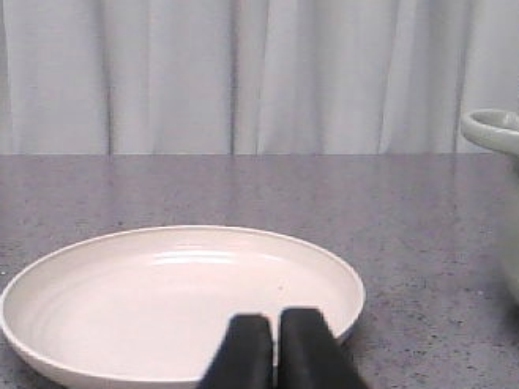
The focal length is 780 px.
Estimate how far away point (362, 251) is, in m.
0.557
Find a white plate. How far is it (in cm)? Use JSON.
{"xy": [120, 317], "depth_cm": 43.6}
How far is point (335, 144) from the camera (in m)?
0.843
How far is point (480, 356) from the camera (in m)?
0.415
